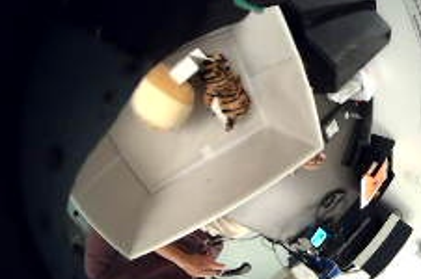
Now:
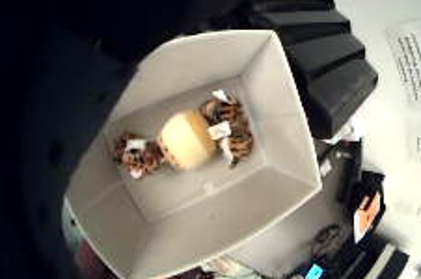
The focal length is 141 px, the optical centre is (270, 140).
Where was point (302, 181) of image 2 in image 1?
[303, 140]
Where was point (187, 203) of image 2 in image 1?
[185, 169]
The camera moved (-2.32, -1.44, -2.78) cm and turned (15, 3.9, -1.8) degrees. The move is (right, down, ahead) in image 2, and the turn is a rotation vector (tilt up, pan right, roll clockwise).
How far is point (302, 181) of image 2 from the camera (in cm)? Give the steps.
Same point in image 1: (303, 140)
Lens distortion: small
Without the rotation = (303, 140) rotated by (-15, -3.9, 1.8) degrees = (293, 178)
Shift in x = 293 - 302 = -9 px, too small to triangulate
Depth ≈ 25.4 cm
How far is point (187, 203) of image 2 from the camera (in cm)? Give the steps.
Same point in image 1: (185, 169)
Lens distortion: too large to triangulate
Depth ≈ 26.3 cm
